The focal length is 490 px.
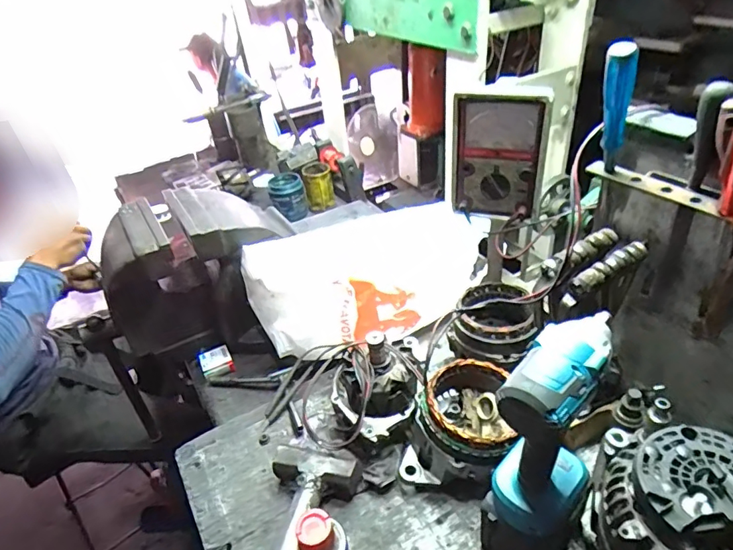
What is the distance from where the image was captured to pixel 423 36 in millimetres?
1146

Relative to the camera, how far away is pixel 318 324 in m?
0.79

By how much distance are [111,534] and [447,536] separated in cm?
134.0

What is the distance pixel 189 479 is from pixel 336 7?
3.981 ft

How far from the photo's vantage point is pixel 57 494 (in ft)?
5.69

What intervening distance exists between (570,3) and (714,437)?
95.5cm

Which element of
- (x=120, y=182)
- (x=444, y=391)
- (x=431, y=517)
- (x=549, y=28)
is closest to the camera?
(x=431, y=517)

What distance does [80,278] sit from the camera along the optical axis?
46.81 inches

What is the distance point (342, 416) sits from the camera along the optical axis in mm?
711

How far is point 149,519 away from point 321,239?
1.21m

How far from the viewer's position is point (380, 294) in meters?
0.76

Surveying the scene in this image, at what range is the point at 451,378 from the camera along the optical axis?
2.196 ft

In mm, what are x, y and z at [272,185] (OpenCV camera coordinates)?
(-252, -238, 1313)

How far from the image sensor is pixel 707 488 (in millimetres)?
404

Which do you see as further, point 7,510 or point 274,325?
point 7,510

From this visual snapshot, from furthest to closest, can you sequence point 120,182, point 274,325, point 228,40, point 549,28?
point 120,182 → point 228,40 → point 549,28 → point 274,325

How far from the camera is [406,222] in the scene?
0.83 metres

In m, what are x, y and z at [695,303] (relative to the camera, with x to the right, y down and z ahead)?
(0.363, 0.031, 0.542)

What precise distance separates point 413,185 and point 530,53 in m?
0.73

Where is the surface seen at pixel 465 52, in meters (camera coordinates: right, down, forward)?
(0.195, -0.440, 0.970)

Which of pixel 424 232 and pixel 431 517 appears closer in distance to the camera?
pixel 431 517

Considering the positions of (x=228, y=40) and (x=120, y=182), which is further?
(x=120, y=182)

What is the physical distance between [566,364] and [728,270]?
0.763 feet
